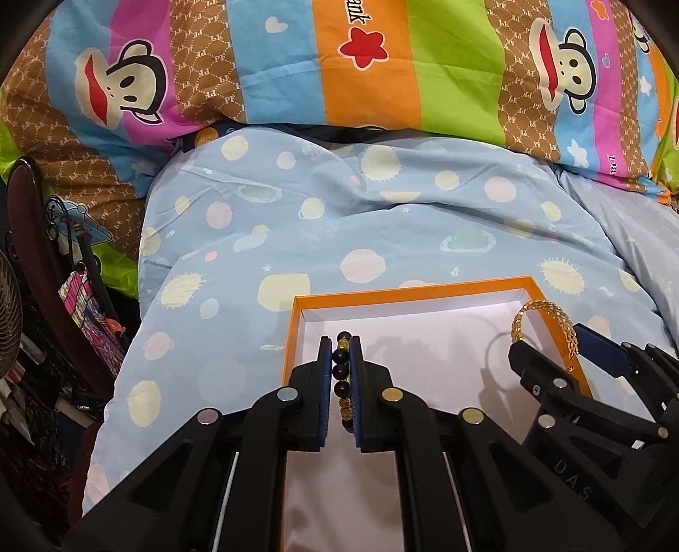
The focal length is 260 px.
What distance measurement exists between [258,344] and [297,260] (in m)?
0.101

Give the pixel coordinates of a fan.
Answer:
(9, 306)

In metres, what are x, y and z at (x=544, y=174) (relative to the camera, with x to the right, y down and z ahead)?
(0.325, -0.160, 0.296)

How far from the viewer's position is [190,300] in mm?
248

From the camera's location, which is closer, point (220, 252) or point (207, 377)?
point (207, 377)

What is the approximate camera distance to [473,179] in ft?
1.018

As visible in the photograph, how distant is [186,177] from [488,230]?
0.460m

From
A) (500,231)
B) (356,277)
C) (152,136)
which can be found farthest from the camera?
(152,136)

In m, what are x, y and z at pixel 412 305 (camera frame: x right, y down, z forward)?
(0.058, 0.024, 0.202)

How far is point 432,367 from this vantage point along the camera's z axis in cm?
17.3

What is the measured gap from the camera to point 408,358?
0.181 m

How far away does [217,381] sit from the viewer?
0.586 ft

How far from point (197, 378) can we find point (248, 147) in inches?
13.21

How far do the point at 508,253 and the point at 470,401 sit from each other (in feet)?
0.612

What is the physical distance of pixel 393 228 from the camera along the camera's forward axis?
0.911 feet

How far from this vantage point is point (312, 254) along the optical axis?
0.895ft

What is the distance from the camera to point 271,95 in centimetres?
30.9

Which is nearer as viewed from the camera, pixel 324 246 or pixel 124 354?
pixel 324 246
